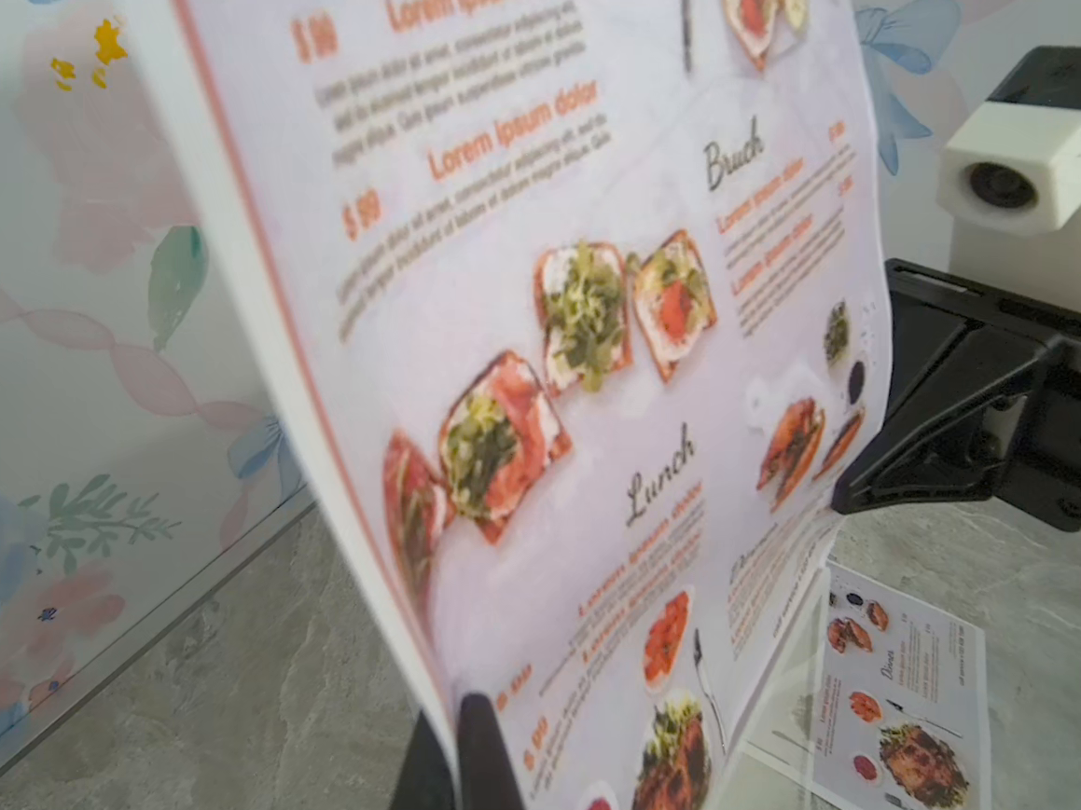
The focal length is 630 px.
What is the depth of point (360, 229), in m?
0.08
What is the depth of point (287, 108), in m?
0.07
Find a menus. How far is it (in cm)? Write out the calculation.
Location: (903, 756)
Endpoints: (813, 736), (988, 731)
Span in pixels = sqrt((988 - 813)^2 + (736 - 731)^2) = 175 px
True span ≈ 14.3 cm
Distance from the camera = focal length * true span / span in pixels = 630 * 14.3 / 175 = 51.5 cm
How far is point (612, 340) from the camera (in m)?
0.12
